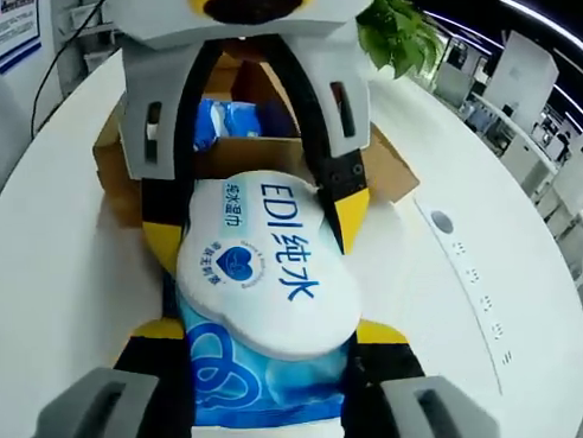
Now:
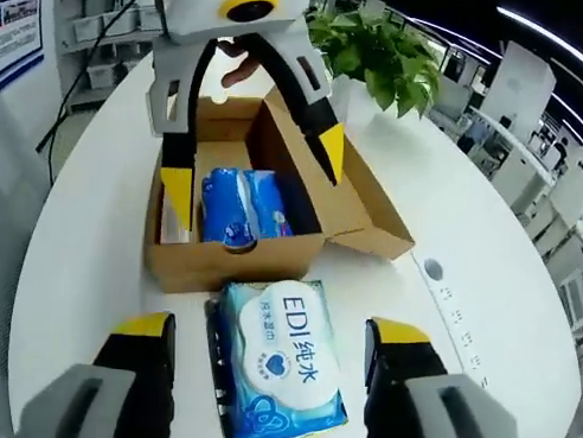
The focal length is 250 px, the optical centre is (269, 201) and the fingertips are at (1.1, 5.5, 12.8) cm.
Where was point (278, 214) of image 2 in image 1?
[254, 133]
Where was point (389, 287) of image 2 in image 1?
[391, 233]
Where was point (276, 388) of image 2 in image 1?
[234, 304]
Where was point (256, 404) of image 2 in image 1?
[194, 340]
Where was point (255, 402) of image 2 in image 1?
[193, 337]
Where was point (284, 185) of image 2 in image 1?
[265, 113]
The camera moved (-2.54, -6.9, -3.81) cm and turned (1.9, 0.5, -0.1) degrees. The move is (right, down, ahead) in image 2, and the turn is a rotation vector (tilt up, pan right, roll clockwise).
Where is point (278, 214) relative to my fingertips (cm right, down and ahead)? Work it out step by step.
Match in image 1: (254, 133)
Lens distortion: small
Corrected for the turn = (254, 133) rotated by (-1.9, -0.5, 0.1) degrees = (252, 142)
Disparity in y = 142 - 214 = -72 px
Pixels from centre = 142 - 201 = -59 px
Depth = (focal length × move down - pixels from centre × move ahead) / disparity = (250 × (-6.9) - (-59) × (-3.81)) / (-72) = (-1725 - 224.79) / (-72) = -1949.79 / (-72) = 27.1 cm
Right of the camera = (x - centre x) × depth / focal length = (278 - 269) × 27.1 / 250 = 1.0 cm
Down from the camera = (y - centre y) × depth / focal length = (214 - 201) × 27.1 / 250 = 1.4 cm
From the fingertips = (right, down, depth) - fingertips = (1.0, 1.4, 27.1) - (1.1, 5.5, 12.8) = (-0.1, -4.1, 14.3) cm
Between the fingers? no
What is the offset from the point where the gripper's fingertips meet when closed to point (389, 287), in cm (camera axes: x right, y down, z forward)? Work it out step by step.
Match in image 1: (391, 233)
Lens distortion: too large to triangulate
Depth by eye ≈ 29.1 cm
Right of the camera ≈ 15.9 cm
Down from the camera ≈ 11.5 cm
From the fingertips = (right, down, depth) - fingertips = (15.9, 11.5, 29.1) - (1.1, 5.5, 12.8) = (14.8, 6.0, 16.3) cm
Between the fingers? no
